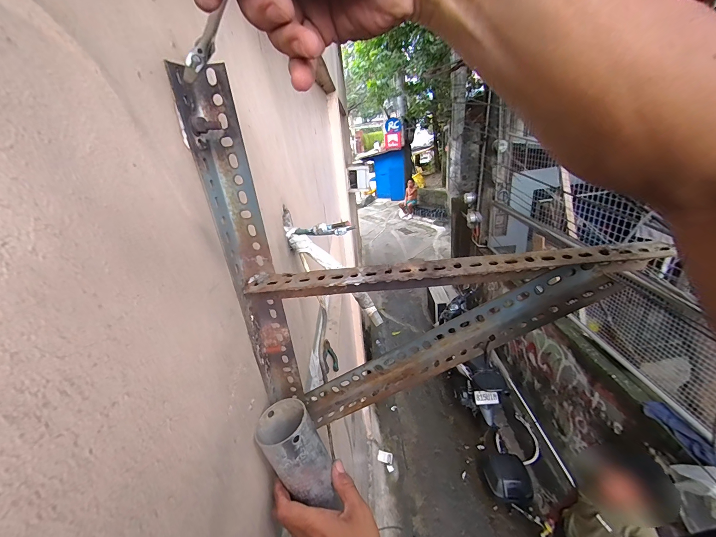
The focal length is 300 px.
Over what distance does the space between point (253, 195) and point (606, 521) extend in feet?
7.957

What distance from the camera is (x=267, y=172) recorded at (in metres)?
0.516

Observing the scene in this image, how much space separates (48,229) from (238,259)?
0.698 feet

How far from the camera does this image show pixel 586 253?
326 mm

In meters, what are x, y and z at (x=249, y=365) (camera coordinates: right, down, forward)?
(-0.129, 0.115, 0.359)

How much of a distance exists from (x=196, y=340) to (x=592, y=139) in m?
0.333

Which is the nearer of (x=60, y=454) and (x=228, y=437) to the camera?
(x=60, y=454)

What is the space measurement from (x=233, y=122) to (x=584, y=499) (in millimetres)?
2589

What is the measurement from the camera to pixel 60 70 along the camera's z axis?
159mm

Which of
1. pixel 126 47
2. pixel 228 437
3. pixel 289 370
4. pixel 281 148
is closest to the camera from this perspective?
pixel 126 47

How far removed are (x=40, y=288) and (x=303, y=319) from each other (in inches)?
21.28

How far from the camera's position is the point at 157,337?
210 mm

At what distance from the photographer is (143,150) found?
216 millimetres

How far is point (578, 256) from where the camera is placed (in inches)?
12.64

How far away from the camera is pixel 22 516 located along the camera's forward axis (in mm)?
125

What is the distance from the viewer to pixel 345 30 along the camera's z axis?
0.203m

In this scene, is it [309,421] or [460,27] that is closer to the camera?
[460,27]

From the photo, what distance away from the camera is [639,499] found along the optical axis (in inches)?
62.99

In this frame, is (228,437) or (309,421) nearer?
(228,437)

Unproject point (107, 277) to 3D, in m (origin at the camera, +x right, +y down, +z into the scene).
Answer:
(-0.145, 0.005, 0.175)

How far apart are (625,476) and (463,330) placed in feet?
6.814

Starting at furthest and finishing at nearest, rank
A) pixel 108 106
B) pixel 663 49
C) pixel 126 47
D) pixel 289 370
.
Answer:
pixel 289 370 → pixel 126 47 → pixel 108 106 → pixel 663 49

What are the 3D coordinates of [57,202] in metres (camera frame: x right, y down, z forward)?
(-0.149, -0.033, 0.151)
